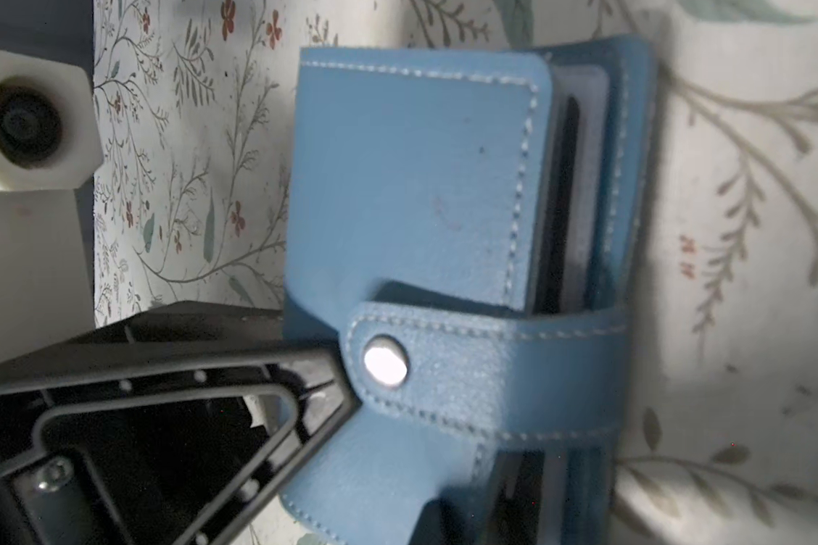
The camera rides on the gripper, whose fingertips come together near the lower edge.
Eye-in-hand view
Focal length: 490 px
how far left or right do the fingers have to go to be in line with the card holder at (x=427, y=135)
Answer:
0.6 centimetres to the left
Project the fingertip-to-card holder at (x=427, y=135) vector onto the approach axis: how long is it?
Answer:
2.1 centimetres
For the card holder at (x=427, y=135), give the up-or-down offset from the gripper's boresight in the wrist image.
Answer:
6.7 centimetres up
